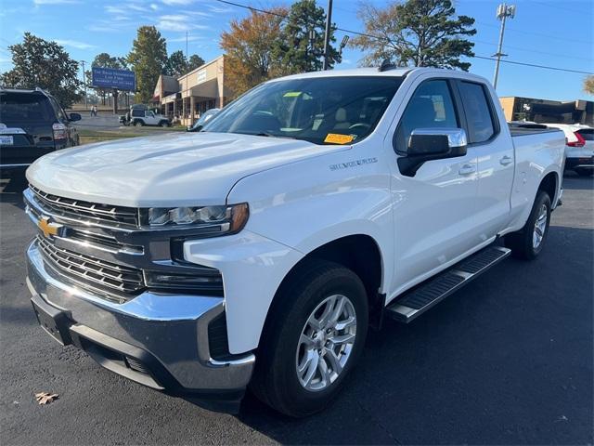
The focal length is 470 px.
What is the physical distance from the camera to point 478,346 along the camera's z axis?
3.55 metres

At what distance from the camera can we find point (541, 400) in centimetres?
288

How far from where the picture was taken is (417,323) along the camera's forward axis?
3918 mm

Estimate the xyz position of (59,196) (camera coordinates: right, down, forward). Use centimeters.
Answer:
(-120, -13, 236)

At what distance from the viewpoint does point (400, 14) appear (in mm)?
40938

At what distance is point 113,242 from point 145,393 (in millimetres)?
1178

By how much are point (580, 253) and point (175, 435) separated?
5.84 meters

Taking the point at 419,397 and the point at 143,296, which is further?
the point at 419,397

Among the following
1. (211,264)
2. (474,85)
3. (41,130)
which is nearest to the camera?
(211,264)

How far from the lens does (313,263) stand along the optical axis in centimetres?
250

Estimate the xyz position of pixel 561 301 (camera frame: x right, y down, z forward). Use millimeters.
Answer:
(2570, 761, 4520)

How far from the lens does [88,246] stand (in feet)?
7.36

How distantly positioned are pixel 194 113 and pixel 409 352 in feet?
162

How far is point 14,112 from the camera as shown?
8180mm

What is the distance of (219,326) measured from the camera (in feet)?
6.73

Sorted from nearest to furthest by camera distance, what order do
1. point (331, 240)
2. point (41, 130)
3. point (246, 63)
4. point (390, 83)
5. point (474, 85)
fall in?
1. point (331, 240)
2. point (390, 83)
3. point (474, 85)
4. point (41, 130)
5. point (246, 63)

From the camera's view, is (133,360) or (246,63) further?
(246,63)

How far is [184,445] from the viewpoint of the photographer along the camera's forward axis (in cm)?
241

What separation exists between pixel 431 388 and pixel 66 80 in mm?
41837

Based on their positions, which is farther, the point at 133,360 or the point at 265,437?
the point at 265,437

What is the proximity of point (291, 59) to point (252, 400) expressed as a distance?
35.1 metres

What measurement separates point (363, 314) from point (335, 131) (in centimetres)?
119

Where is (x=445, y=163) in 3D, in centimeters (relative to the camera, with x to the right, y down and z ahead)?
(109, -44, 340)
